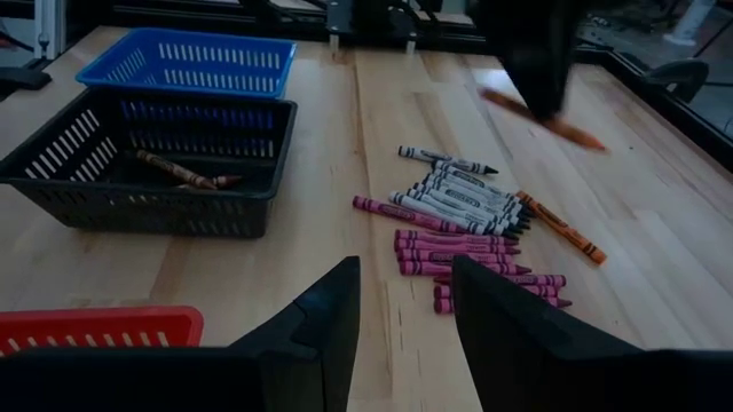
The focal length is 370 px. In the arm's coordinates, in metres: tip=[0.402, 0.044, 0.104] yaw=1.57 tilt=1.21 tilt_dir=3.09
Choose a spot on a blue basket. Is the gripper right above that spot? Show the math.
Blue basket: at (188, 63)
Going straight down, the gripper lands: below the picture
Gap right in the picture ≈ -0.184 m
Gap up in the picture ≈ 0.302 m
Picture right, in the arm's axes = (cos(yaw), sin(yaw)) = (cos(1.57), sin(1.57)) = (0.001, 1.000)
Picture up, in the arm's axes = (-sin(yaw), cos(yaw)) = (-1.000, 0.001)
Move = gap right × picture right + gap up × picture up = -0.184 × (0.001, 1.000) + 0.302 × (-1.000, 0.001) = (-0.302, -0.184) m
Goal = tip + move = (0.402, 0.044) + (-0.302, -0.184) = (0.100, -0.140) m
Length of the move = √((-0.302)² + (-0.184)²) = 0.354 m
Lined up (within 0.02 m)? 0.354 ≥ 0.02, so no
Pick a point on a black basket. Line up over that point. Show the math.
Black basket: at (136, 160)
Going straight down, the gripper lands: below the picture
Gap right in the picture ≈ -0.185 m
Gap up in the picture ≈ 0.176 m
Picture right, in the arm's axes = (cos(yaw), sin(yaw)) = (cos(1.57), sin(1.57)) = (0.001, 1.000)
Picture up, in the arm's axes = (-sin(yaw), cos(yaw)) = (-1.000, 0.001)
Move = gap right × picture right + gap up × picture up = -0.185 × (0.001, 1.000) + 0.176 × (-1.000, 0.001) = (-0.176, -0.185) m
Goal = tip + move = (0.402, 0.044) + (-0.176, -0.185) = (0.226, -0.141) m
Length of the move = √((-0.176)² + (-0.185)²) = 0.255 m
Lined up already (within 0.02 m)? 0.255 ≥ 0.02, so no
